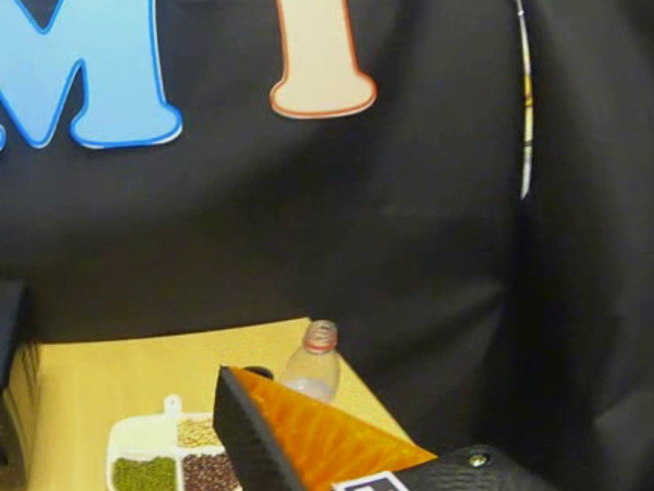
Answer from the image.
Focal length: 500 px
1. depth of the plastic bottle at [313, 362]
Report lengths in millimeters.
Approx. 482 millimeters.
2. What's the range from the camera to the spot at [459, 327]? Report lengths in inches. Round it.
Approx. 38 inches.
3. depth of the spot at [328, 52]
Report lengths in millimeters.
Approx. 659 millimeters.
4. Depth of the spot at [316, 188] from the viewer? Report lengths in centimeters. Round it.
Approx. 72 centimeters.
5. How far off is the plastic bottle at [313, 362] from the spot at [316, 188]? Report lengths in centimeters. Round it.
Approx. 33 centimeters.
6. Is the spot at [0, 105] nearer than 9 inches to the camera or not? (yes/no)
No.
